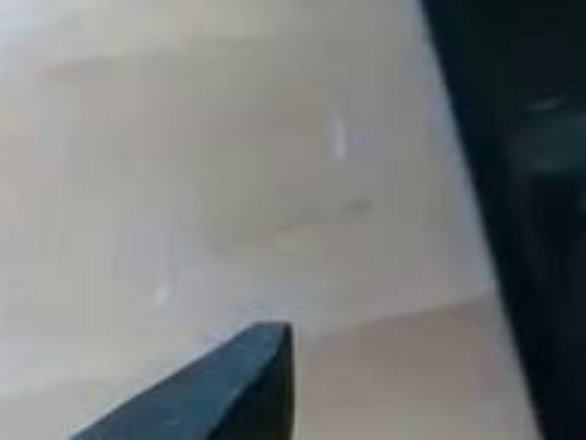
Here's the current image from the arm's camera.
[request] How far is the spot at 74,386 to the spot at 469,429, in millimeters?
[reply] about 59 millimeters
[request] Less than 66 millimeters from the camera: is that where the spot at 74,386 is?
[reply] no
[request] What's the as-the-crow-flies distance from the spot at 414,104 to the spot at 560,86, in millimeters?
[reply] about 23 millimeters
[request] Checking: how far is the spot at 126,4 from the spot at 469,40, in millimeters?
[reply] about 50 millimeters
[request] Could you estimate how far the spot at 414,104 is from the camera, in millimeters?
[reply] about 147 millimeters
